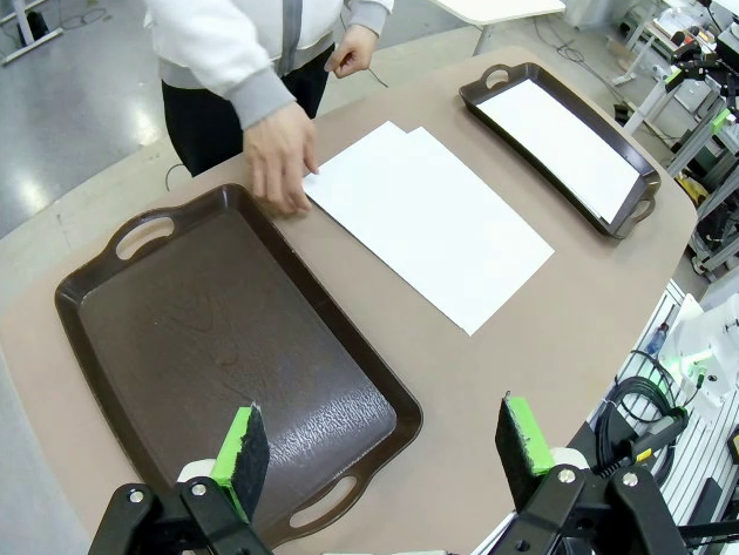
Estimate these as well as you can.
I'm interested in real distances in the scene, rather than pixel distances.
Euclidean distance point (35, 194) to point (671, 534)	6.8 ft
camera-to-point (488, 529) distance	1.4 ft
point (488, 529) ↔ point (216, 136) distance	2.6 ft
point (216, 136) depth estimate	2.5 ft
